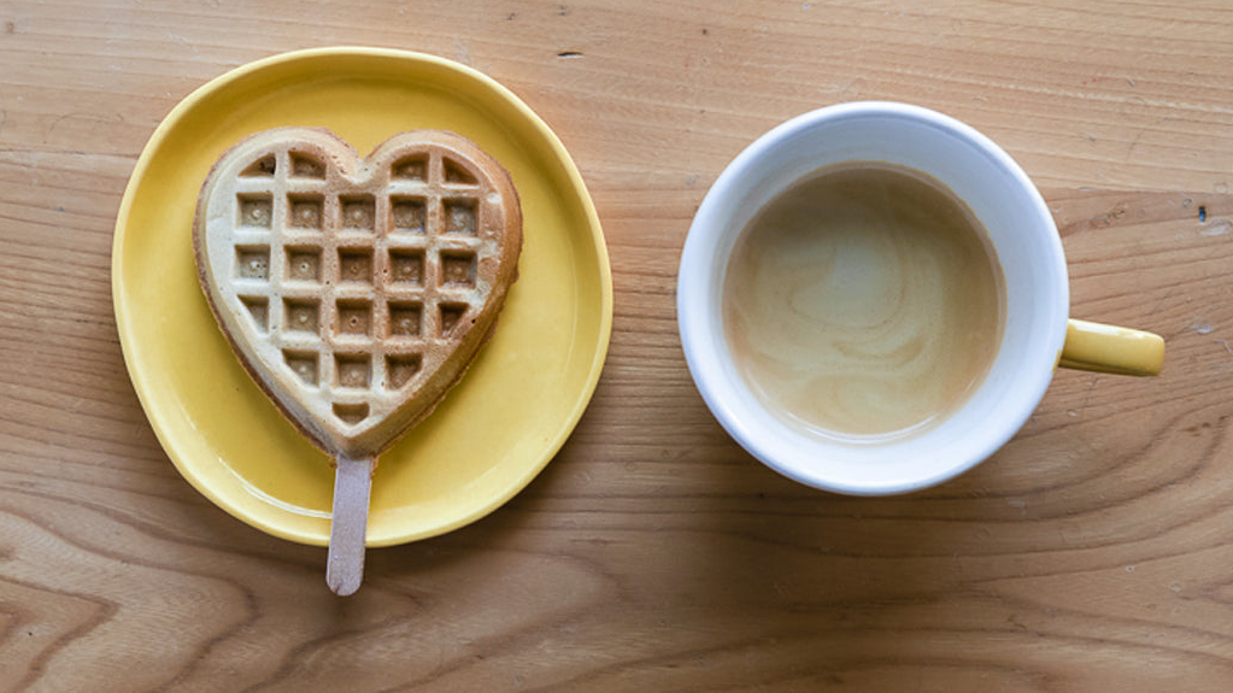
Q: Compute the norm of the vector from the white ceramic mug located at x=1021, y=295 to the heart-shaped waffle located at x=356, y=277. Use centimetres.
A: 18.6
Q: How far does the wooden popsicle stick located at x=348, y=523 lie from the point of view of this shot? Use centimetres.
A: 34.0
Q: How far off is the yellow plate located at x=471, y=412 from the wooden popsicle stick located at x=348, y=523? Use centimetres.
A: 4.7
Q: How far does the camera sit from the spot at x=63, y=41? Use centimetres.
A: 36.2
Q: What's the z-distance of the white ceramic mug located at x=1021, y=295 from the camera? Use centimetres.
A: 31.2
